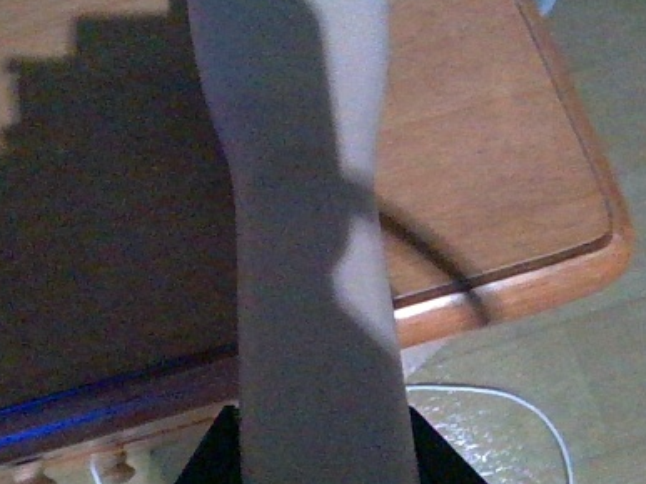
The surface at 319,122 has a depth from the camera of 0.10m.
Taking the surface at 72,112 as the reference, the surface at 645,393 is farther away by 0.51m.
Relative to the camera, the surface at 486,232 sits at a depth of 0.16m.
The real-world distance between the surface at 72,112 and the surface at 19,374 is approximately 0.07m.
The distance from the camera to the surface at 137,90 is 0.17m.
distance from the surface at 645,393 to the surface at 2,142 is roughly 0.67m
